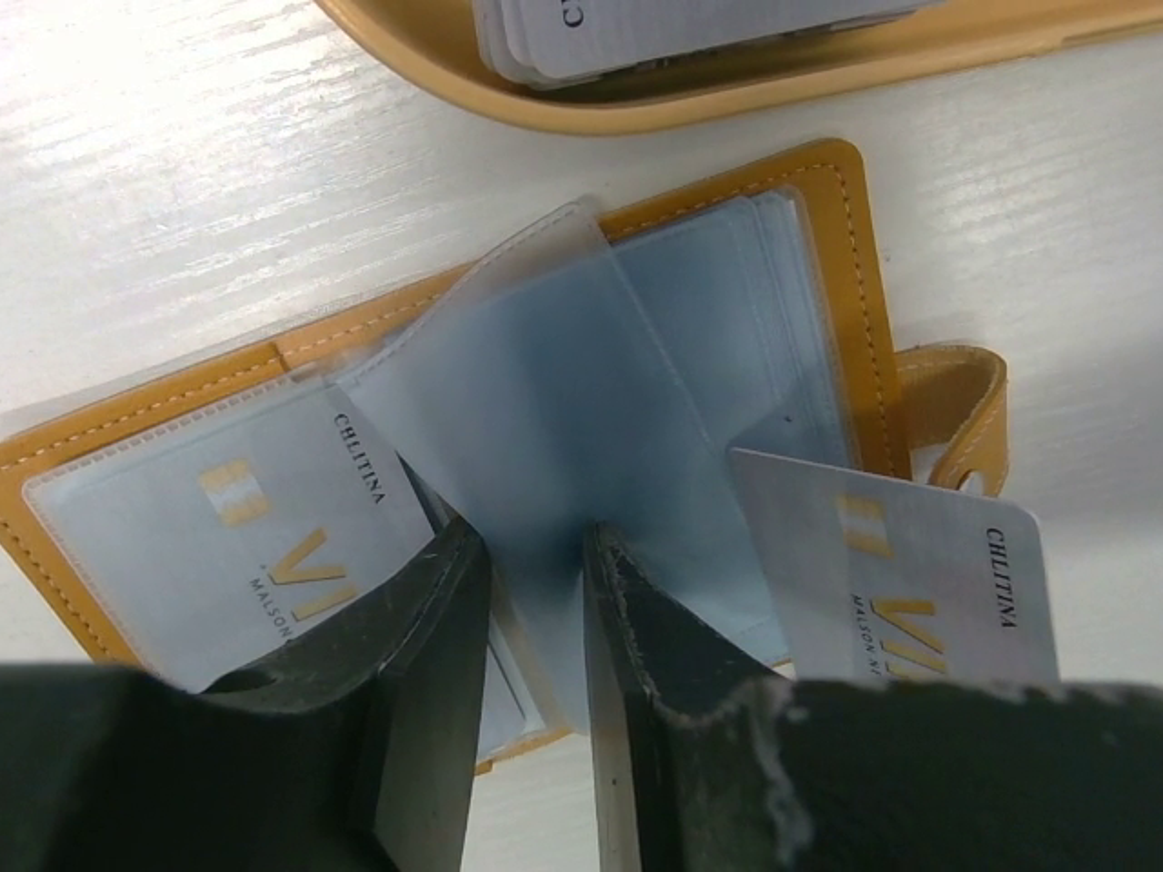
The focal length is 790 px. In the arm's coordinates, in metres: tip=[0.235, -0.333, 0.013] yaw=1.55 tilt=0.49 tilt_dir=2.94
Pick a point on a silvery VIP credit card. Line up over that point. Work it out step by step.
Silvery VIP credit card: pixel (902, 564)
Spot straight below the gripper: (538, 532)
Offset right in the image ≈ 0.054 m
Offset up in the image ≈ 0.011 m, after correcting for the viewing angle (in raw pixels, the point is below the landing spot)
Image right, in the arm's axes = (cos(yaw), sin(yaw)) = (cos(1.55), sin(1.55)) = (0.021, 1.000)
Image up, in the arm's axes = (-sin(yaw), cos(yaw)) = (-1.000, 0.021)
Move = offset right · image right + offset up · image up = 0.054 · (0.021, 1.000) + 0.011 · (-1.000, 0.021) = (-0.010, 0.054) m
Target = tip + move = (0.235, -0.333) + (-0.010, 0.054) = (0.225, -0.279) m
Length of the move = √((-0.010)² + 0.054²) = 0.055 m
Lined up before moving (within 0.02 m)? 0.055 ≥ 0.02, so no
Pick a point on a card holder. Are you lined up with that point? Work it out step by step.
Card holder: pixel (924, 398)
Spot straight below the gripper: (538, 532)
Offset right in the image ≈ 0.073 m
Offset up in the image ≈ 0.025 m
Image right, in the arm's axes = (cos(yaw), sin(yaw)) = (cos(1.55), sin(1.55)) = (0.021, 1.000)
Image up, in the arm's axes = (-sin(yaw), cos(yaw)) = (-1.000, 0.021)
Move = offset right · image right + offset up · image up = 0.073 · (0.021, 1.000) + 0.025 · (-1.000, 0.021) = (-0.023, 0.074) m
Target = tip + move = (0.235, -0.333) + (-0.023, 0.074) = (0.212, -0.259) m
Length of the move = √((-0.023)² + 0.074²) = 0.077 m
Lined up (within 0.02 m)? 0.077 ≥ 0.02, so no
